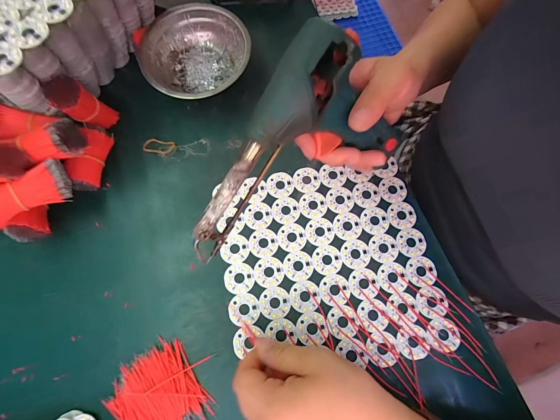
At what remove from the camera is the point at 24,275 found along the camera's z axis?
287 millimetres

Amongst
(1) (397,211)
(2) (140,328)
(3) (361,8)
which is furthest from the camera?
(3) (361,8)

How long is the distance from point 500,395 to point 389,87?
0.945 ft

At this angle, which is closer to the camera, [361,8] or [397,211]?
[397,211]

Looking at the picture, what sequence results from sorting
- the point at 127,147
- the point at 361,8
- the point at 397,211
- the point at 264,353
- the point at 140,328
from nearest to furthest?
the point at 264,353
the point at 140,328
the point at 397,211
the point at 127,147
the point at 361,8

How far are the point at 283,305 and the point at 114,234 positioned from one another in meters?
0.194

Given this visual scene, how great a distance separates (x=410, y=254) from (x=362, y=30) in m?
0.997

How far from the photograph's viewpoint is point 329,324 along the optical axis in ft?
0.904

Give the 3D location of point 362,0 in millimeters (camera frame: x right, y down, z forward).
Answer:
(298, -757, 1021)

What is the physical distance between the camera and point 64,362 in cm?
26.5

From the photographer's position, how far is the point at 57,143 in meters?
0.263

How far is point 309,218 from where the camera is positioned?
0.308 metres

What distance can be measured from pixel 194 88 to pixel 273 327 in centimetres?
29.9

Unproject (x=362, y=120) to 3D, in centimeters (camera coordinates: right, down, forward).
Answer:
(6.0, -6.5, 20.4)

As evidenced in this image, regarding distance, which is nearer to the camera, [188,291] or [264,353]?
[264,353]

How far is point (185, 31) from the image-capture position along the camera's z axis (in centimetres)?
35.8

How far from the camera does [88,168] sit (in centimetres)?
30.5

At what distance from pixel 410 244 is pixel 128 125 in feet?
1.184

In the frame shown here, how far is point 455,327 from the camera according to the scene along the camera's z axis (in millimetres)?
274

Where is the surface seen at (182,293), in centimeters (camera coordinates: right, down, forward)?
(-9.9, 8.5, 28.7)

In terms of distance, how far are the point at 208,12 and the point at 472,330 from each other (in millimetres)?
457

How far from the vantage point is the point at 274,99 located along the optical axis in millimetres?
193
